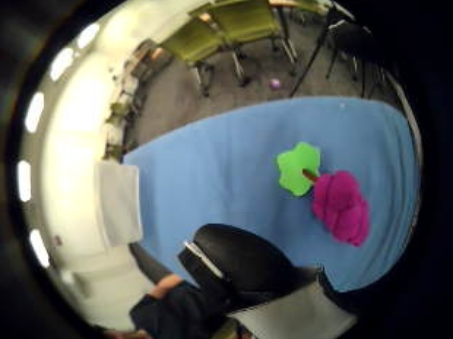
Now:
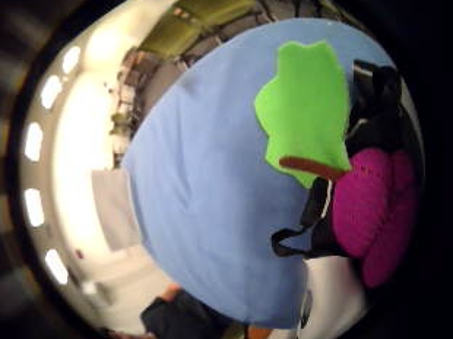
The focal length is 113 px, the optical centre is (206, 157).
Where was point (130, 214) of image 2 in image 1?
[135, 210]
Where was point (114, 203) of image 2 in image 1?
[121, 198]
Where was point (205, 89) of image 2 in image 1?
[251, 131]
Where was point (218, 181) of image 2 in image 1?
[252, 192]
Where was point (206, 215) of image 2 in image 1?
[238, 213]
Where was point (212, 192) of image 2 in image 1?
[246, 198]
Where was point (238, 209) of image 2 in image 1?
[262, 209]
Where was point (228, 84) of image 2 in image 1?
[269, 135]
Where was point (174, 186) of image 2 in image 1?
[211, 191]
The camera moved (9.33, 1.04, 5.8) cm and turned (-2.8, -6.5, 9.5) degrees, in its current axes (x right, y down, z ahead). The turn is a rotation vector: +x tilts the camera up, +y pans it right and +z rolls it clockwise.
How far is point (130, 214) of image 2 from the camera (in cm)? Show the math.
In image 1: (135, 210)
Lens distortion: too large to triangulate
Depth: about 36.4 cm
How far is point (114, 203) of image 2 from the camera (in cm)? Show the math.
In image 1: (121, 198)
Lens distortion: too large to triangulate
Depth: about 33.1 cm
